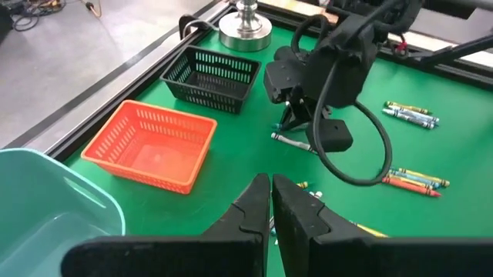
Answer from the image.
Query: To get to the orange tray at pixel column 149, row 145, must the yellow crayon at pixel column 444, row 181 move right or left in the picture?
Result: Left
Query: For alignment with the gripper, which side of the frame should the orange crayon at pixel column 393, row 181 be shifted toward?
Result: Left
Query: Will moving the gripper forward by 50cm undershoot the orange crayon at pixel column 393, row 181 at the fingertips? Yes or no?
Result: No
